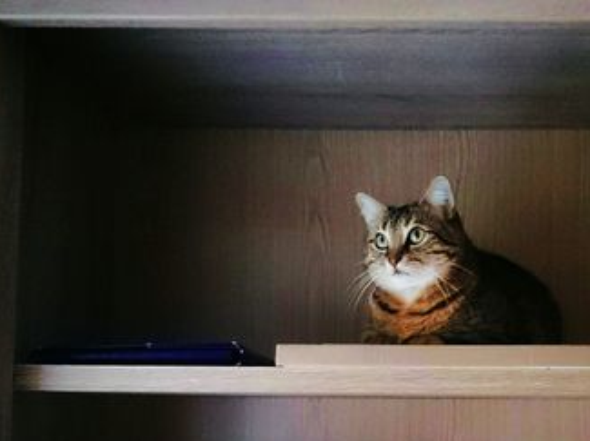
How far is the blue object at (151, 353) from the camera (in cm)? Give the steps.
Opposite edges: (30, 353), (262, 355)
True size ≈ 21.4 cm
Size in the image = √((262 - 30)² + (355 - 353)²) = 232 px
Focal length ≈ 910 px
Depth = focal length × true size / size in the image = 910 × 21.4 / 232 = 83.9 cm
